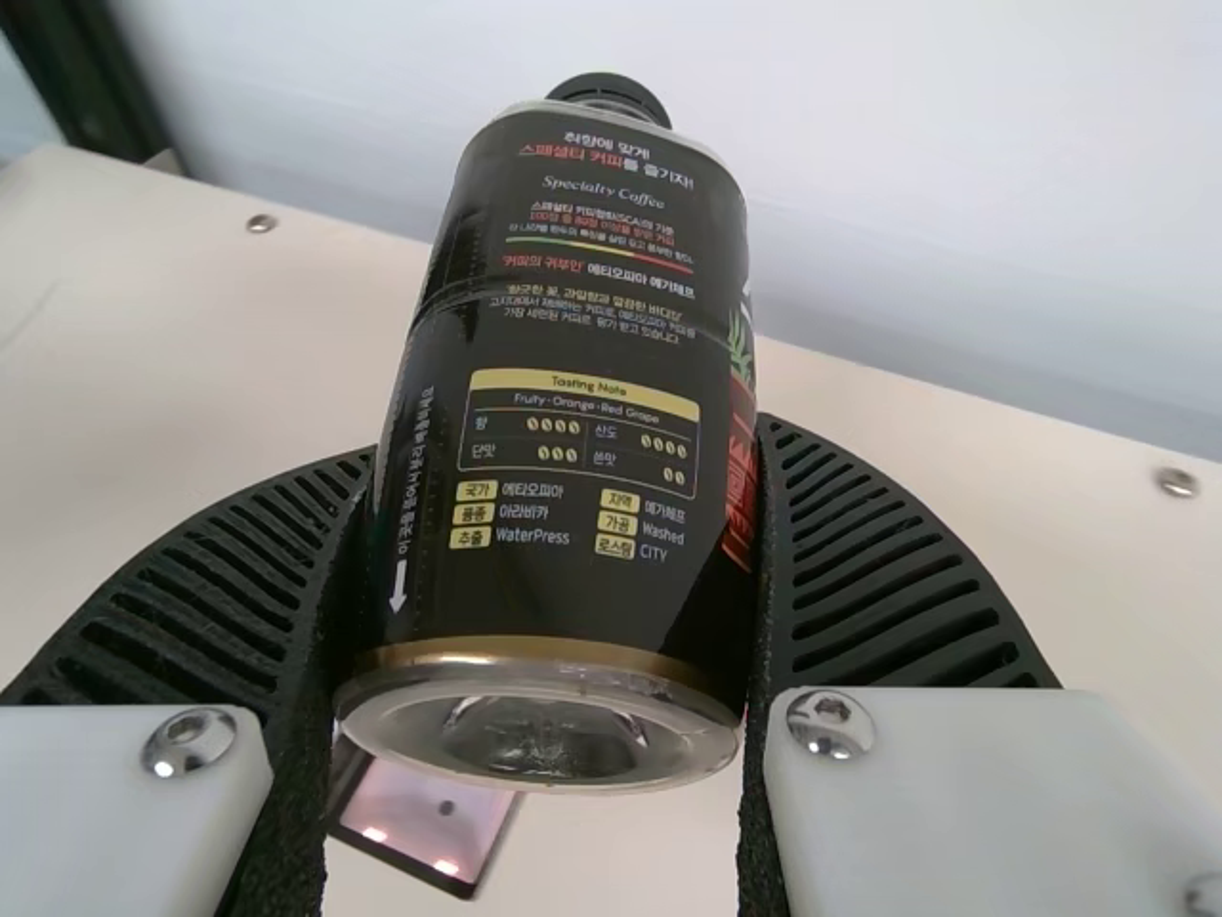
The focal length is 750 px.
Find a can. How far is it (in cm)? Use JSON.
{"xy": [558, 619], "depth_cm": 8.4}
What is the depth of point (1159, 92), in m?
0.27
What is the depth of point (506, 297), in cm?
10.3
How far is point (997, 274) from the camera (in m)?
0.33
